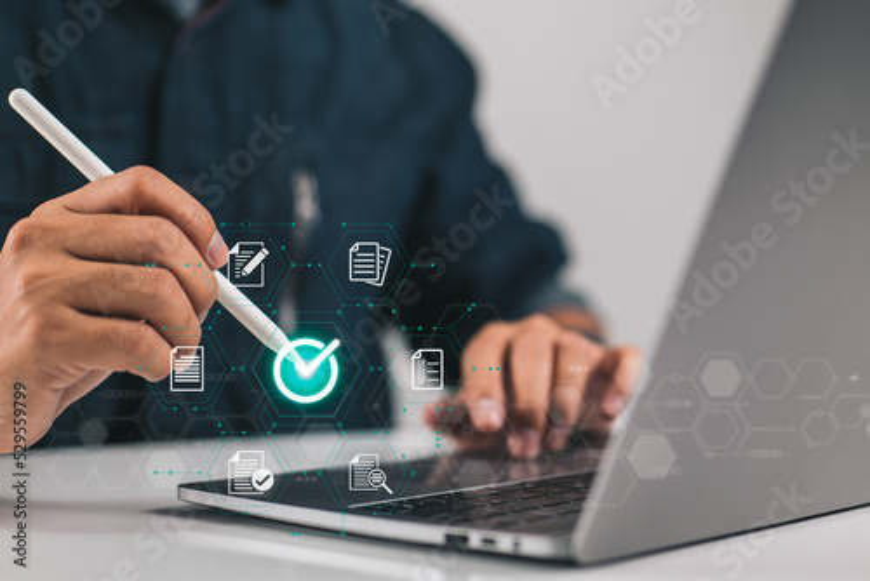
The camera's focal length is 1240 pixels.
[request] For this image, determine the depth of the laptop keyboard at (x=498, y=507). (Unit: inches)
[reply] About 18.7 inches.
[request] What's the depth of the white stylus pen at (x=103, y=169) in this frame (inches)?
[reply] About 21.6 inches.
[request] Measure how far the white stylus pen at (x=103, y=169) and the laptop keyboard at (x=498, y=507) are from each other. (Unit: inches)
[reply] About 9.1 inches.
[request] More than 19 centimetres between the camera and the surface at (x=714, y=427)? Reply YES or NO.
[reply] YES.
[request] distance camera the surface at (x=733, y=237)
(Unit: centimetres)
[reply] About 41.1 centimetres.
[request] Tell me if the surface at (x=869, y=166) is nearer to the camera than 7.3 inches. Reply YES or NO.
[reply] NO.
